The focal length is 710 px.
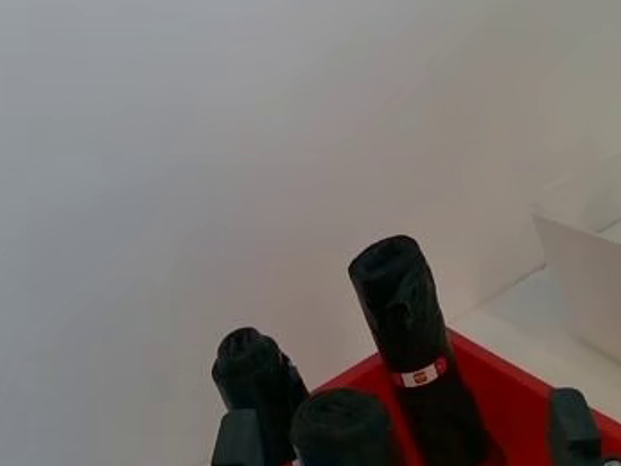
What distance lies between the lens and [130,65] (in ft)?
1.573

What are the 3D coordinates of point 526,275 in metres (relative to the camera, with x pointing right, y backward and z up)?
(0.206, -0.664, -0.040)

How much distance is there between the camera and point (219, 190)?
0.523m

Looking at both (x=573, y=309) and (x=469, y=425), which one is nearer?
(x=469, y=425)

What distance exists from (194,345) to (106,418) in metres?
0.079

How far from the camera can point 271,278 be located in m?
0.557

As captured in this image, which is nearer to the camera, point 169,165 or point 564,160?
point 169,165

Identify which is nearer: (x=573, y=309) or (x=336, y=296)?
(x=573, y=309)

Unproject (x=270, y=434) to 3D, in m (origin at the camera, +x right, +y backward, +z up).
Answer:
(-0.020, -0.376, -0.104)

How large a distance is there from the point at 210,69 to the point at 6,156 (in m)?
0.144

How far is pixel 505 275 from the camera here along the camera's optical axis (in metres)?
0.653

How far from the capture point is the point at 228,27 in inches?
19.62

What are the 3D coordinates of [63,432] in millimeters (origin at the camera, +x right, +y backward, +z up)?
(-172, -519, -139)

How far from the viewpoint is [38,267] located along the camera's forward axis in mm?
486

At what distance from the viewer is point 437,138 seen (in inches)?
23.12

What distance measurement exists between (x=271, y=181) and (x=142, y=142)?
99 mm

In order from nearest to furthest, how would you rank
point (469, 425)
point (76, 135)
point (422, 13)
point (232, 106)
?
point (469, 425) → point (76, 135) → point (232, 106) → point (422, 13)

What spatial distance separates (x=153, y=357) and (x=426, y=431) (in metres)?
0.211

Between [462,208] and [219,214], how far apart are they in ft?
0.713

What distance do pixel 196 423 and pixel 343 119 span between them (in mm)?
260

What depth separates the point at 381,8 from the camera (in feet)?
1.773

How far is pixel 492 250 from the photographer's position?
64.0 cm

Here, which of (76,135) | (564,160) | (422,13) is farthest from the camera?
(564,160)
